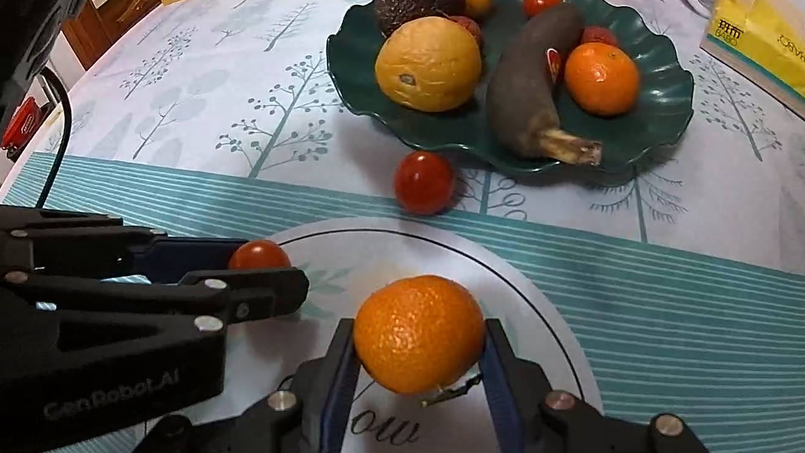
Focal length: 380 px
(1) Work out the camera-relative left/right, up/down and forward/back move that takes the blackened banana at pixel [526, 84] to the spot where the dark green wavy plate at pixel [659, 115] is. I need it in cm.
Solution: Right: 8.7cm, down: 0.3cm, forward: 1.4cm
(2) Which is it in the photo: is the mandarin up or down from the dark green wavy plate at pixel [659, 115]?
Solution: Down
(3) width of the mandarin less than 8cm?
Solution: Yes
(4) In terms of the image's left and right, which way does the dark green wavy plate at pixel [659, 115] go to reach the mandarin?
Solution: Left
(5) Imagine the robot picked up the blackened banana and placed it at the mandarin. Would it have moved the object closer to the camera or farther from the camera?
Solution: Closer
